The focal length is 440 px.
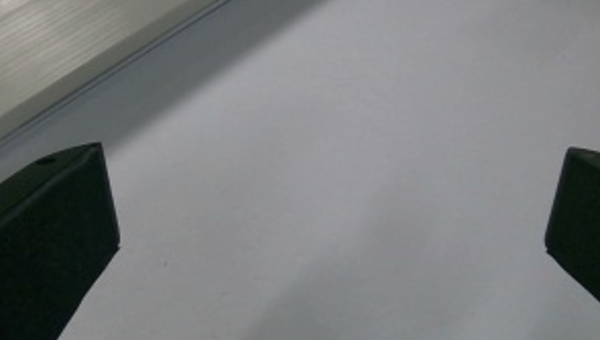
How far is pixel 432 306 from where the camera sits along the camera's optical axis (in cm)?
15.3

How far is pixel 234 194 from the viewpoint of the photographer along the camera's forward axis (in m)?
0.182

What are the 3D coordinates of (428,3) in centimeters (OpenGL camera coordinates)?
(7.3, 9.5, -25.0)

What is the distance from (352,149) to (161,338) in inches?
4.18

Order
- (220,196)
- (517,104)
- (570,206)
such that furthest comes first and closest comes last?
1. (517,104)
2. (220,196)
3. (570,206)

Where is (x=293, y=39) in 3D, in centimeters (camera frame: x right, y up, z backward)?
(-0.3, 7.0, -23.6)

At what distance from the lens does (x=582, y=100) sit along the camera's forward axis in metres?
0.206

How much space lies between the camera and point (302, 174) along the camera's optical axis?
187mm

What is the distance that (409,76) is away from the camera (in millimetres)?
218

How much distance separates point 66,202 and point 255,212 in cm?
10.5

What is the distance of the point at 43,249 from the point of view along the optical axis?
0.229 ft

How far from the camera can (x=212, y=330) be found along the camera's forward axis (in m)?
0.151

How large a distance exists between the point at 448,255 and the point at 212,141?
110 mm

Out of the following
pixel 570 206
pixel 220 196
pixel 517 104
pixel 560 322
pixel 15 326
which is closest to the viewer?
pixel 15 326

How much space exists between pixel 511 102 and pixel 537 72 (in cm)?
2.7

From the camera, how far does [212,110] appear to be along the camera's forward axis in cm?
20.9

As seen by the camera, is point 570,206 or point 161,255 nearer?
point 570,206

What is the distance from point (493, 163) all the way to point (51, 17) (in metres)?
0.230

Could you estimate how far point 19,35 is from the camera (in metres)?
0.223

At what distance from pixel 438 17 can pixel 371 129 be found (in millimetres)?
90

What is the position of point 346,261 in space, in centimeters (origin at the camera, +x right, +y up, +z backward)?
(1.7, -3.4, -16.4)

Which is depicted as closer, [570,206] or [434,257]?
[570,206]

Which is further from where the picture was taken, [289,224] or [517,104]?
[517,104]
